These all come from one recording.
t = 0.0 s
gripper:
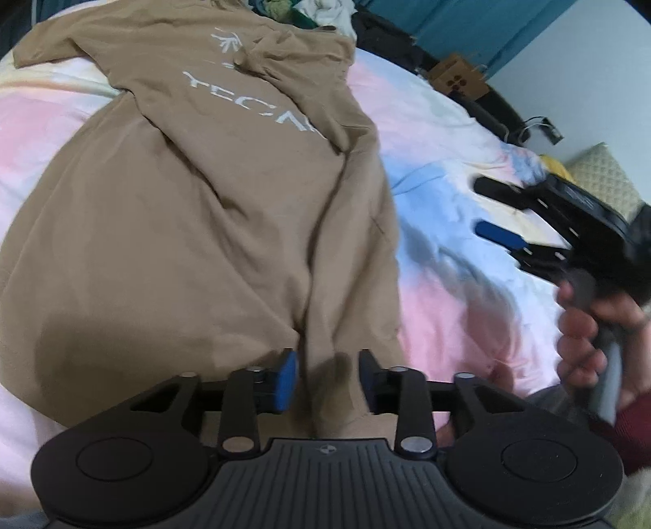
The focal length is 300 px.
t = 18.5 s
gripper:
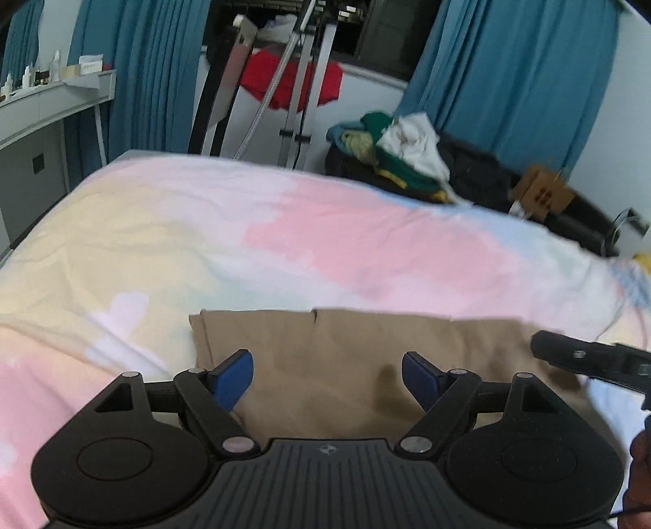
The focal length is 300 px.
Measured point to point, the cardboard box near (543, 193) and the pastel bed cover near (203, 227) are 62 inches apart.
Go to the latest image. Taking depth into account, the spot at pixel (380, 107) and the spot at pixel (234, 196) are 51 inches apart.
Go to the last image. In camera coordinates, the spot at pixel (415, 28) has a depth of 45 inches.
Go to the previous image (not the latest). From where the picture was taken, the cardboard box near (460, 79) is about 50 inches away.
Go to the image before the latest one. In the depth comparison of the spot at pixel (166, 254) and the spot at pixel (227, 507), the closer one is the spot at pixel (227, 507).
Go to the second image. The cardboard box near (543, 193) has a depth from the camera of 48 inches.
